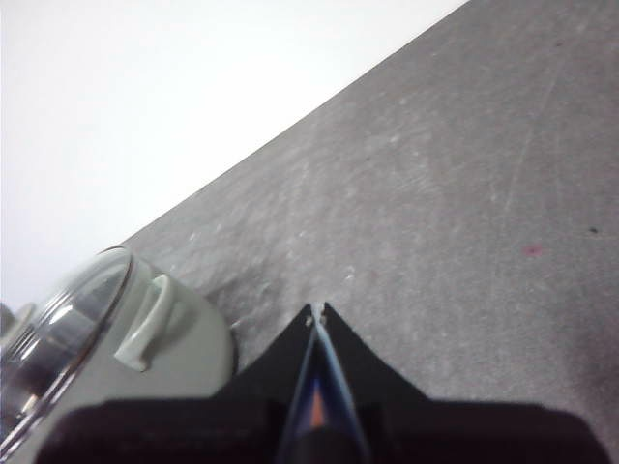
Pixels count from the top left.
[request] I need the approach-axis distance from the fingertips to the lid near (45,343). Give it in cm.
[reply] 25.4 cm or so.
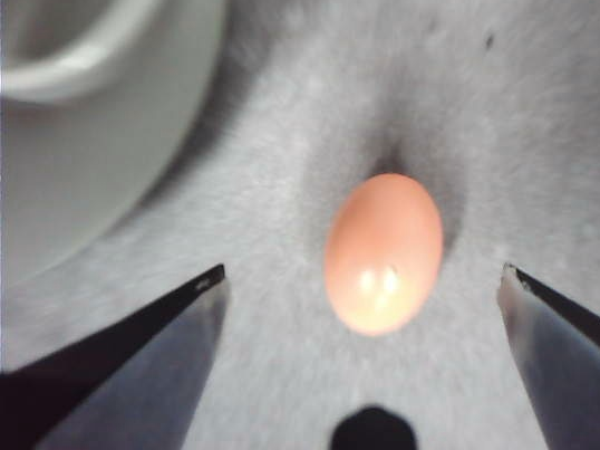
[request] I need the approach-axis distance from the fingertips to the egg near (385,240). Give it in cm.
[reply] 4.1 cm or so.
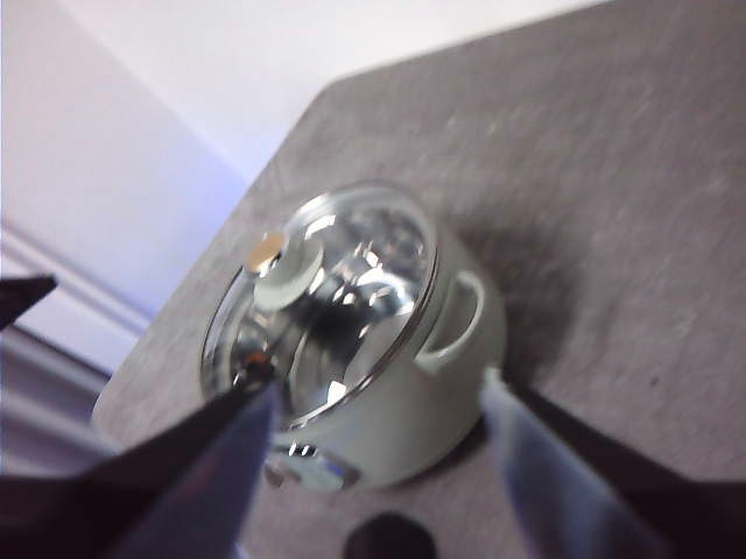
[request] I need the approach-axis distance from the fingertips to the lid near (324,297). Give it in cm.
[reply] 35.2 cm or so.
